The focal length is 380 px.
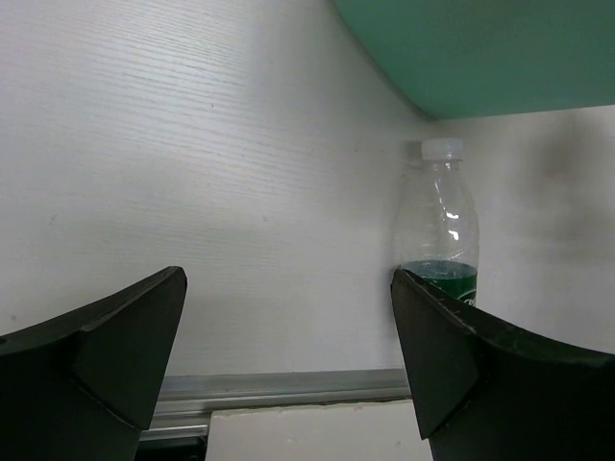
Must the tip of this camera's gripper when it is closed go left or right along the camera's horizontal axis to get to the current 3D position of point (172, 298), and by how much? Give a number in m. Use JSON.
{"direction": "left", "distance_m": 0.042}

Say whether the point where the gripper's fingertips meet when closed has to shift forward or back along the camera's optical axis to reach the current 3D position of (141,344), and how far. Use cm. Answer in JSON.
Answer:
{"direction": "back", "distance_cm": 3.8}

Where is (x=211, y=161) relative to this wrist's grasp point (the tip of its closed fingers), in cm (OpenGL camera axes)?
(-6.0, 7.0, -13.0)

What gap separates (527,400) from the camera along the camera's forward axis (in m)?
0.06

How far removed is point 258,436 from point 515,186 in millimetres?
346

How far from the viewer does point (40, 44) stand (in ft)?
0.76

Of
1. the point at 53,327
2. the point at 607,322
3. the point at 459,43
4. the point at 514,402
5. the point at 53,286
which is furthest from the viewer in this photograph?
the point at 607,322

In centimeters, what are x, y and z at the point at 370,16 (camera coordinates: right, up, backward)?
(5.1, 15.7, -27.0)

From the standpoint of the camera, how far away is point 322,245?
32.1 centimetres

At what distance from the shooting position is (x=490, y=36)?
0.695 ft

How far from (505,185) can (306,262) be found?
0.22m

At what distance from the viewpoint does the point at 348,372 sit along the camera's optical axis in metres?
0.35

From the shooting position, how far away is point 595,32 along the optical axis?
0.18 m

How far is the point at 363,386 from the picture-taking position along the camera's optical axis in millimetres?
361

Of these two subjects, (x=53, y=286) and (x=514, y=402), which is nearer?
(x=514, y=402)

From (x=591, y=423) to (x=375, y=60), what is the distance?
1.013ft

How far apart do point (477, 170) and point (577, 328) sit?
263 mm

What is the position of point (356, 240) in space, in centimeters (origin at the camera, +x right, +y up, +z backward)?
(5.0, -0.6, -33.2)

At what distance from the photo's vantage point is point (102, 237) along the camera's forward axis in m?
0.26

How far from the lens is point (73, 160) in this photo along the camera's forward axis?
24.9cm

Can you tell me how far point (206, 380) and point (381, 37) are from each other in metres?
0.30

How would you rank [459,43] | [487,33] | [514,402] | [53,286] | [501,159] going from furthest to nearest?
[501,159] → [53,286] → [459,43] → [487,33] → [514,402]

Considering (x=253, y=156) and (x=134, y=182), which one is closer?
(x=134, y=182)

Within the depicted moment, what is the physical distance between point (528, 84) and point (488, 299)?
0.798 feet

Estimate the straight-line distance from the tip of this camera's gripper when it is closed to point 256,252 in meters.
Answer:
0.16

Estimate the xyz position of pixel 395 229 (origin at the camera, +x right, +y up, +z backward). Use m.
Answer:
(0.086, 0.005, -0.343)

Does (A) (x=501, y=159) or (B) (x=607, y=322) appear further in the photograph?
(B) (x=607, y=322)
